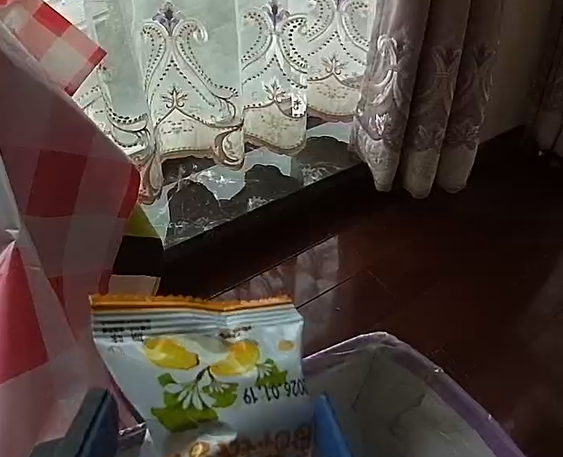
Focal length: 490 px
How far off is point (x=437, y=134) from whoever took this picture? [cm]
Roughly 98.8cm.
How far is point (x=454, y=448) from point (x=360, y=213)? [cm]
roughly 102.9cm
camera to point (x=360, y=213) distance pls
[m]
The depth is 1.242m.
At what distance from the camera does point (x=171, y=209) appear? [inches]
Somewhere near 41.7in.
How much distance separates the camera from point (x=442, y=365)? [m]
Looks like 0.946m.
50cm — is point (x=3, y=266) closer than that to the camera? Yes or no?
yes
